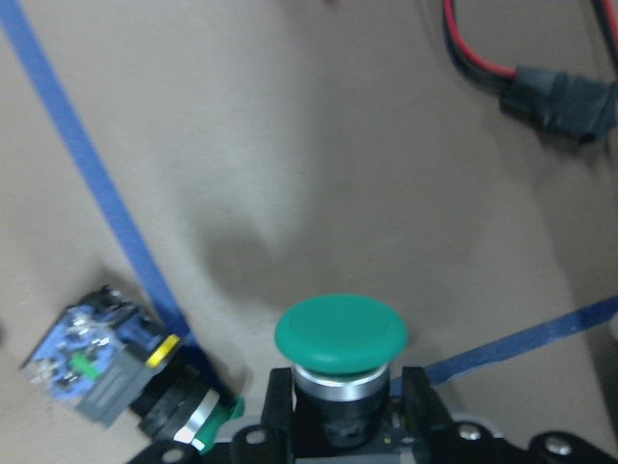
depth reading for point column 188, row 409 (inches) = 6.6
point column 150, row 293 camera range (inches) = 7.4
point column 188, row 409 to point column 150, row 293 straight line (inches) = 2.0
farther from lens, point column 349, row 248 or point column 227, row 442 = point column 349, row 248
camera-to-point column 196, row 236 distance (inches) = 7.1
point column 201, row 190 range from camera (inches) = 7.0
